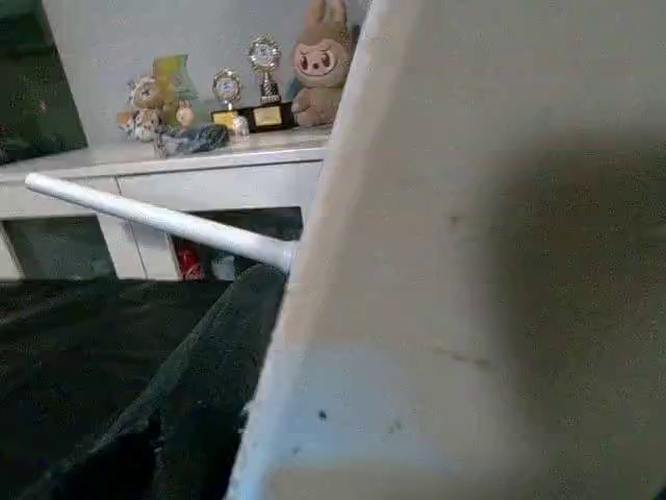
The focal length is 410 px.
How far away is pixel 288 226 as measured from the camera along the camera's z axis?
628 mm

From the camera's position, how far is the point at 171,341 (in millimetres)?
465

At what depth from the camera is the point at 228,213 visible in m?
0.65

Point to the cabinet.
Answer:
(157, 177)

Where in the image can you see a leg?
[157,219]

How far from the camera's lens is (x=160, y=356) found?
43.7 centimetres

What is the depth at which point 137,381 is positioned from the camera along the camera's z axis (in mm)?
400
